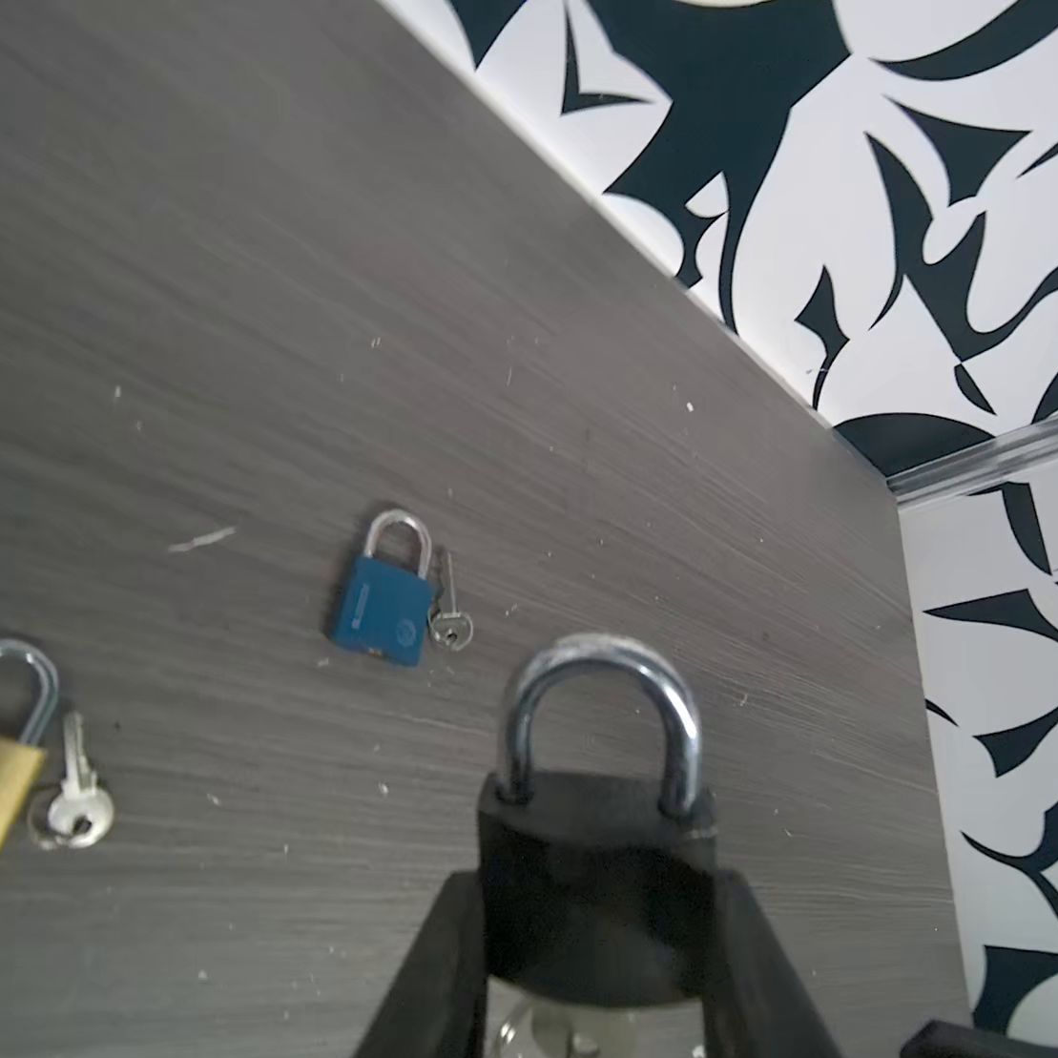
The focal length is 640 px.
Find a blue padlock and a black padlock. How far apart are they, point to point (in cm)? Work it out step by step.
Blue padlock: pixel (383, 617), depth ≈ 26.5 cm
Black padlock: pixel (599, 856), depth ≈ 8.0 cm
Gap across the image ≈ 8.7 cm
Depth gap = 26.5 - 8.0 = 18.5 cm
Straight-line distance = √(gap across the image² + depth gap²) = √(8.7² + 18.5²) = 20.4 cm
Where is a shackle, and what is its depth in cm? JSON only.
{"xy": [637, 657], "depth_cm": 8.1}
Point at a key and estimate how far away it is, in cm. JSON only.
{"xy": [453, 630], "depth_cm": 29.9}
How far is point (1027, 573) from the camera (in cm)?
70.4
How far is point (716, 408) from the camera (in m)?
0.54
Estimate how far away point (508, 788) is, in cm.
8.7
